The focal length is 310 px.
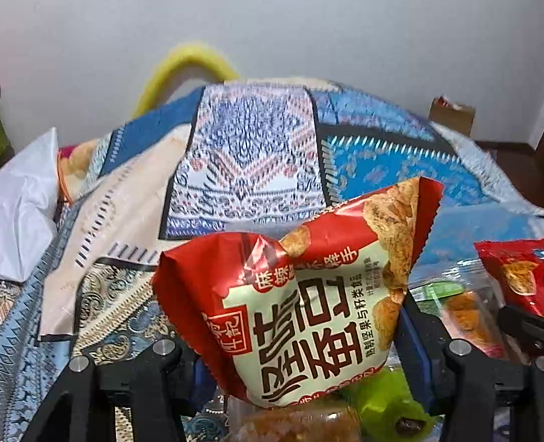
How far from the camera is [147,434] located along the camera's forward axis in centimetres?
5.0

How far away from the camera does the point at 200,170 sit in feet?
1.060

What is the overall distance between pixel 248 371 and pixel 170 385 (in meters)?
0.024

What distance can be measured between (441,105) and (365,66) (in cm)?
36.1

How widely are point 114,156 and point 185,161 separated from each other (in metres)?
0.239

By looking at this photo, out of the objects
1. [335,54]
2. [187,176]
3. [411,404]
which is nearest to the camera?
[411,404]

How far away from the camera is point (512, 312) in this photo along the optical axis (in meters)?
0.126

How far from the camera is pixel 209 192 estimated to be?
32.1cm

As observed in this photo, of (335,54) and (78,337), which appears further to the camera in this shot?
(335,54)

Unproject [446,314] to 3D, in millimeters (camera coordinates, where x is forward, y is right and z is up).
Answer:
(169, 110, -62)

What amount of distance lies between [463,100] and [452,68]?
21.9cm

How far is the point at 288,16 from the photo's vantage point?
0.973 m

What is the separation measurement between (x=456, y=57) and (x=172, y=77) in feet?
4.180

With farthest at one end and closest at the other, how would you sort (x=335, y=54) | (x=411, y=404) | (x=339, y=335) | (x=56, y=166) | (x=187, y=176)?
(x=335, y=54) > (x=56, y=166) > (x=187, y=176) > (x=411, y=404) > (x=339, y=335)

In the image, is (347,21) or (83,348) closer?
(83,348)

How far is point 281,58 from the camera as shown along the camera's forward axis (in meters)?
1.092

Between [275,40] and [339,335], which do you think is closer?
[339,335]

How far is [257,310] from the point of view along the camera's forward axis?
7.7 centimetres

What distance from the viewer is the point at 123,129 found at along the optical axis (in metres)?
0.508

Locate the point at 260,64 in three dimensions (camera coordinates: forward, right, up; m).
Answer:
(1.101, -0.061, 0.608)

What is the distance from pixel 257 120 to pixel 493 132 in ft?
5.772

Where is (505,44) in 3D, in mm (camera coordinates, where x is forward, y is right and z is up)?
(1042, 1164, 909)

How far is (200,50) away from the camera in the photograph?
1.022 metres
